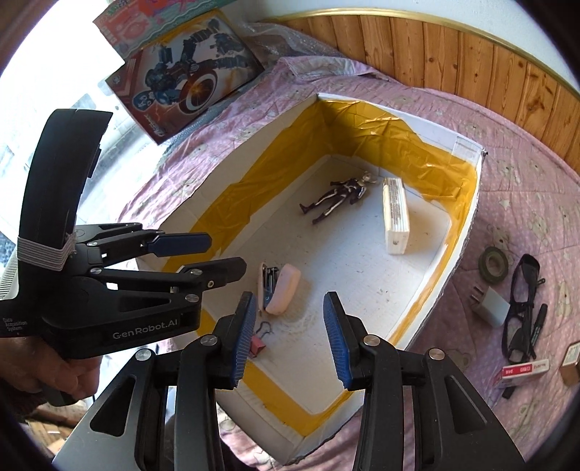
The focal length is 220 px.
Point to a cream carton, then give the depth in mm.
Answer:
[397,217], 209 mm

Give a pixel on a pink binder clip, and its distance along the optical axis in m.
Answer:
(257, 346), 0.225 m

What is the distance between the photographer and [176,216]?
0.684 feet

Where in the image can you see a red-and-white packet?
(524,370)

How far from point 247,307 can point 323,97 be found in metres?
0.276

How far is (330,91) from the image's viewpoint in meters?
0.480

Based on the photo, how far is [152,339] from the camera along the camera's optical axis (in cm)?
8.3

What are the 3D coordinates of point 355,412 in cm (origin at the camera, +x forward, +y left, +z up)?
(8.5, -3.4, -8.7)

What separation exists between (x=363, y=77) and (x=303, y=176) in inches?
17.67

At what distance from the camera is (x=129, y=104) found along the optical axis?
454 millimetres

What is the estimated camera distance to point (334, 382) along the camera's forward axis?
19.3 cm

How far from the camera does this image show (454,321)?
0.603ft

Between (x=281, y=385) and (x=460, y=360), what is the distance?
0.199 m

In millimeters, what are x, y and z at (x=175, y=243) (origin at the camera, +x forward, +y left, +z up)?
(167, 91, -3)

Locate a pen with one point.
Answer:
(538,322)

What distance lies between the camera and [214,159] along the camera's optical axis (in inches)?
17.47

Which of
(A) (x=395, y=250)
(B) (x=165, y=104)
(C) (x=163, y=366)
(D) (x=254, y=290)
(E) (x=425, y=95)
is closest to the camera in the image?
(C) (x=163, y=366)

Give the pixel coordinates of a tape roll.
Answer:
[493, 263]

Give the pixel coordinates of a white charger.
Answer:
(495,306)

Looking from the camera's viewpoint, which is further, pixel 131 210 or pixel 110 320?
pixel 131 210

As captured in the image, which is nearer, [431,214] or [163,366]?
[163,366]

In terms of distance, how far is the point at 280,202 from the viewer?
0.322 meters

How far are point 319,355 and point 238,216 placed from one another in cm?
19.1
